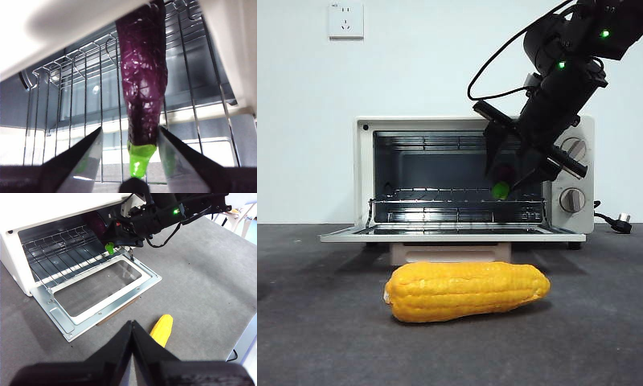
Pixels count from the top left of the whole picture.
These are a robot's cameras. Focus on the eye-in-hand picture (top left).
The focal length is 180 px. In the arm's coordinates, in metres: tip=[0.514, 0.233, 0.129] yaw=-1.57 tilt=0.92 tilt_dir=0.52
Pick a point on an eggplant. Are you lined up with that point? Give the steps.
Eggplant: pixel (144, 84)
Spot straight below the gripper: (131, 130)
Error right in the image ≈ 0.027 m
Error up in the image ≈ 0.019 m
Image right, in the arm's axes = (cos(yaw), sin(yaw)) = (cos(-1.57), sin(-1.57)) = (0.001, -1.000)
Image up, in the arm's axes = (-sin(yaw), cos(yaw)) = (1.000, 0.001)
Move = error right × image right + error up × image up = 0.027 × (0.001, -1.000) + 0.019 × (1.000, 0.001) = (0.019, -0.027) m
Goal = tip + move = (0.514, 0.233) + (0.019, -0.027) = (0.533, 0.206) m
Distance to move = √(0.019² + (-0.027)²) = 0.033 m
Lined up (within 0.02 m)? 0.033 ≥ 0.02, so no
